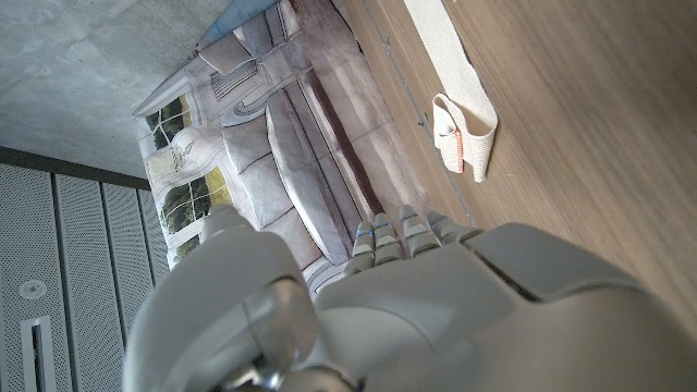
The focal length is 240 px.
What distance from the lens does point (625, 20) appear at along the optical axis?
0.104 metres

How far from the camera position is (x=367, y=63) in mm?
795

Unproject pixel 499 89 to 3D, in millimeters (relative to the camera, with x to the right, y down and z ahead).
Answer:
(131, -87, 203)

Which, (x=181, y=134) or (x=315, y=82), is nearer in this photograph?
(x=315, y=82)

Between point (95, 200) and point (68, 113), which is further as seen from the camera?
point (95, 200)

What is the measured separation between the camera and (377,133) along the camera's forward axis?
74.4 centimetres

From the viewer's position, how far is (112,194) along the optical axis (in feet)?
4.683

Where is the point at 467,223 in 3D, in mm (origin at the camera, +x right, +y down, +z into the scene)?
(224, 35, 436)

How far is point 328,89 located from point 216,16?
56.2 centimetres

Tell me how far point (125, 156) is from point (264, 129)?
3.702ft

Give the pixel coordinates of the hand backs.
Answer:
(457, 316)

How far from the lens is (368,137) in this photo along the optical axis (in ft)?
2.454

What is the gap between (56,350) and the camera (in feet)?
3.265

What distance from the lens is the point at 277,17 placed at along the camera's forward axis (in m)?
0.903

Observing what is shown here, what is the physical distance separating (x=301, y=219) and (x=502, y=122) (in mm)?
595

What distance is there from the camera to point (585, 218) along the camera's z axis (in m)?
0.168

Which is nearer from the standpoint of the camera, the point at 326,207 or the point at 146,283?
the point at 326,207

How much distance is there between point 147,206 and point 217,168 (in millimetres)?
1116
